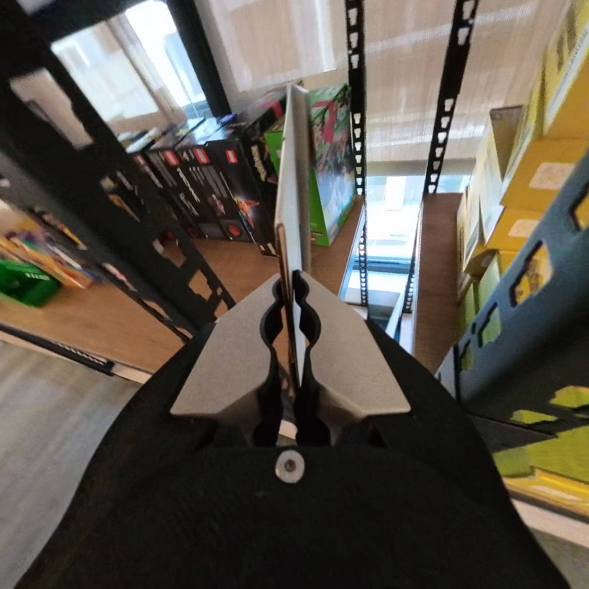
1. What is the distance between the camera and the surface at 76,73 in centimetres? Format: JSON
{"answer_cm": 72.9}
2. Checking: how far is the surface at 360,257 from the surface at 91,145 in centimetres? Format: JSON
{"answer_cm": 88.2}
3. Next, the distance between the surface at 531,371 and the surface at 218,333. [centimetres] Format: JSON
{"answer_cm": 10.0}
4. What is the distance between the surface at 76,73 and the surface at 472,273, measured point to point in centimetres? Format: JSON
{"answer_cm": 116.3}
